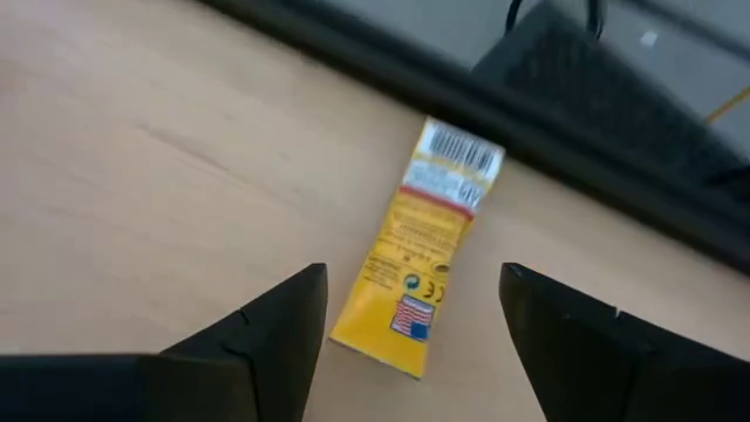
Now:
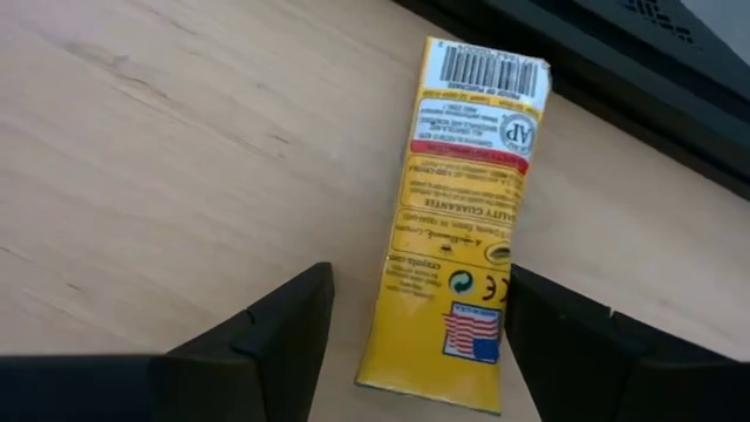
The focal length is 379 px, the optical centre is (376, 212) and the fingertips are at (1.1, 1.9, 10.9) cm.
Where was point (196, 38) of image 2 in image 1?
[247, 124]
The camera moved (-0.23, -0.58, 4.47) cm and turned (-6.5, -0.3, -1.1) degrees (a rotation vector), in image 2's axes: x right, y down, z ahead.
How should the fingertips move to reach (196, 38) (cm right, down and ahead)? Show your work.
Match in image 1: (247, 124)
Lens distortion: small
With the camera's turn undone = (247, 124) rotated by (6.5, 0.3, 1.1) degrees = (247, 75)
Shift in x = 247 - 196 = 51 px
Pixels from centre = 247 - 376 = -129 px
Depth = (focal length · move right - pixels from centre · move ahead) / shift = (379 · (-0.23) - (-129) · 4.47) / 51 = (-87.17 - (-576.63)) / 51 = 489.46 / 51 = 9.6 cm
Right of the camera = (x - centre x) · depth / focal length = (196 - 376) · 9.6 / 379 = -4.6 cm
Down from the camera = (y - centre y) · depth / focal length = (38 - 212) · 9.6 / 379 = -4.4 cm
Offset = (right, down, depth) - fingertips = (-4.6, -4.4, 9.6) - (1.1, 1.9, 10.9) = (-5.7, -6.3, -1.3) cm
Between the fingers? no
